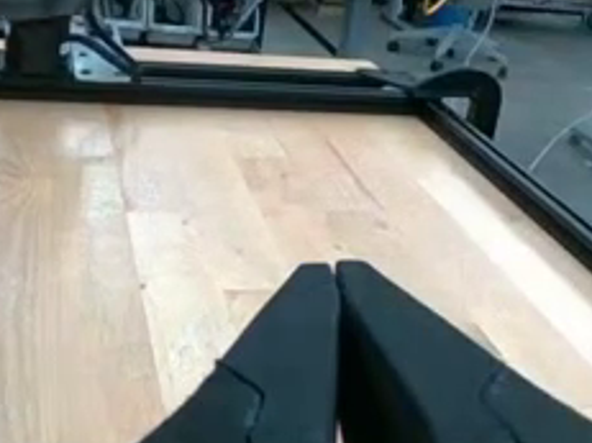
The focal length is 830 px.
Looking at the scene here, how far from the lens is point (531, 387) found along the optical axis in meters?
0.072

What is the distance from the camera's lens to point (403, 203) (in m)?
0.637

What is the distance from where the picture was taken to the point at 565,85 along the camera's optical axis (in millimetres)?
4573

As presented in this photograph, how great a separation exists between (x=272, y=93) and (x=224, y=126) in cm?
8.1

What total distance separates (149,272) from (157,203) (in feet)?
0.300

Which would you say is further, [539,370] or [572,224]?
[572,224]

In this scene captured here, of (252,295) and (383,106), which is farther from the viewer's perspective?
(383,106)

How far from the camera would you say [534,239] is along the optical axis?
613 millimetres

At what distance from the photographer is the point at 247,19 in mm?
2397

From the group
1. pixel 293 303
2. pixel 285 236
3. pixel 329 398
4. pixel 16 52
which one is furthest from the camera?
pixel 16 52

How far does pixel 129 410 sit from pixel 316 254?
19.5cm

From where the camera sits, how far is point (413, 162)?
0.716 m

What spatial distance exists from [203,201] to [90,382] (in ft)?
0.709

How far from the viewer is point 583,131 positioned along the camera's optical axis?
373.7 cm

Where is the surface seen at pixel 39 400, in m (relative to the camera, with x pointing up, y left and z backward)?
(-0.082, 0.118, -0.381)

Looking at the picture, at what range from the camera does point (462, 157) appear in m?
0.745

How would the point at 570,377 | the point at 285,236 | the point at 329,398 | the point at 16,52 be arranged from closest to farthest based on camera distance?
the point at 329,398
the point at 570,377
the point at 285,236
the point at 16,52

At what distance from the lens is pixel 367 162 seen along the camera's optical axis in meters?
0.701

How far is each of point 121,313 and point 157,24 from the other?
6.547 feet

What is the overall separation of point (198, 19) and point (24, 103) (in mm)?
1709

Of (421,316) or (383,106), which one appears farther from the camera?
(383,106)

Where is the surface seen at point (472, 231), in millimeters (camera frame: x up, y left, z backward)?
(-6, -126, -608)

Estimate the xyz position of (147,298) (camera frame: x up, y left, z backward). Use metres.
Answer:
(-0.043, 0.084, -0.471)
